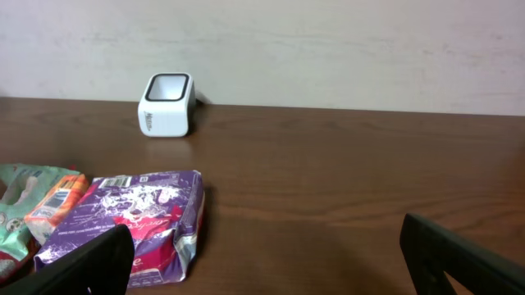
Q1. If the black barcode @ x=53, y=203 rolls and bumps the purple foil packet @ x=152, y=201, does the purple foil packet @ x=152, y=201 get pushed left or right as the camera sees it?
A1. Right

Q2. Which sits closer to the frame's left border: the black barcode or the purple foil packet @ x=152, y=201?
A2. The black barcode

Q3. A gripper heading camera-left to come level with the teal packet @ x=29, y=179 halts here. Which error is this, overshot or stopped short?
A3. Stopped short

